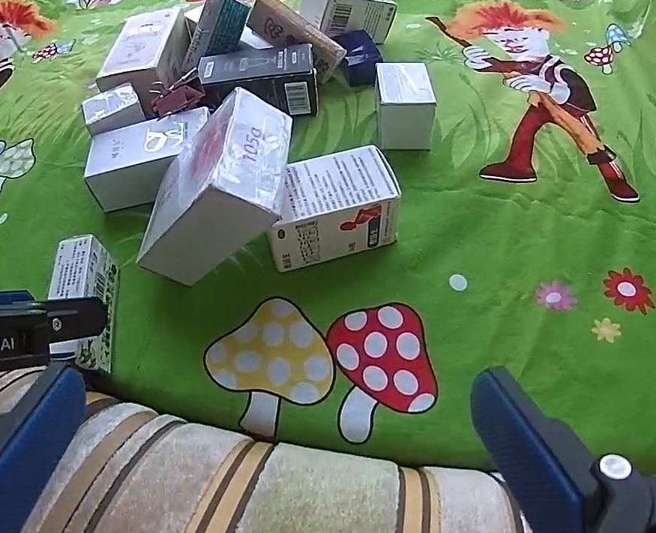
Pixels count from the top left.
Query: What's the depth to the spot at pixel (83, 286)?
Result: 213 mm
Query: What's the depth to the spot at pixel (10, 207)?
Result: 292 mm
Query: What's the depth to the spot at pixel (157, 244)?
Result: 213 mm
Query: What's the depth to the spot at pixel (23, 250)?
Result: 270 mm
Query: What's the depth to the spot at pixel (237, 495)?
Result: 152 mm
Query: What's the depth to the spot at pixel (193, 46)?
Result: 318 mm
